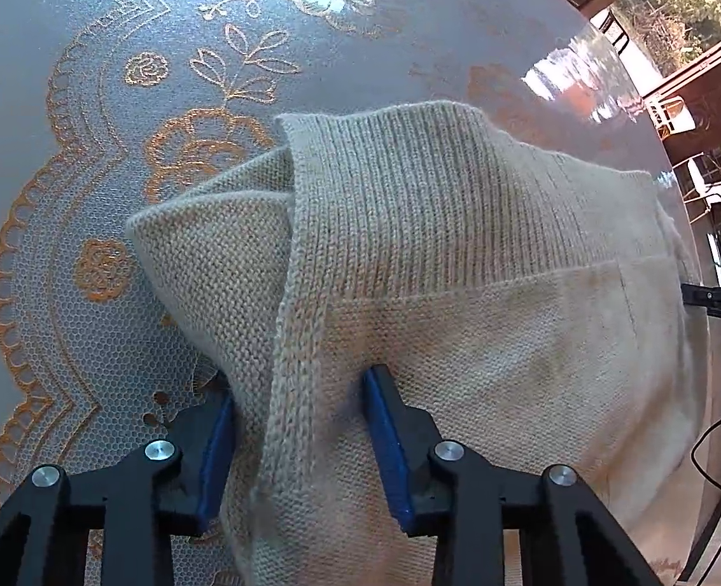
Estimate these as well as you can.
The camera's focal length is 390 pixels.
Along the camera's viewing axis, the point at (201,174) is 16 cm out.
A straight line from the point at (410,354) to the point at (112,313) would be 12 cm long.
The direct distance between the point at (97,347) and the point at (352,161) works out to 12 cm.
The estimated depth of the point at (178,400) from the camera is 14 cm.
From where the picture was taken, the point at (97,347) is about 13 cm away.
